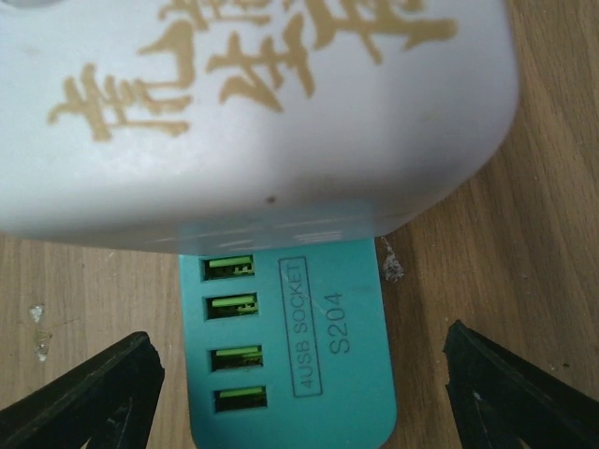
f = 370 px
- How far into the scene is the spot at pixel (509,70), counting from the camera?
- 3.2 cm
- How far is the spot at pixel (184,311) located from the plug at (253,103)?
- 7.0 cm
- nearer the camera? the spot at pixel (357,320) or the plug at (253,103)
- The plug at (253,103)
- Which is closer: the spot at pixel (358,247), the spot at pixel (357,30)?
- The spot at pixel (357,30)
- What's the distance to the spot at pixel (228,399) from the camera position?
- 8.8 cm
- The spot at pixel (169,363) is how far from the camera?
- 11.6 cm
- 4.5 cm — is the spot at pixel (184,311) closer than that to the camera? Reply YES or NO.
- NO
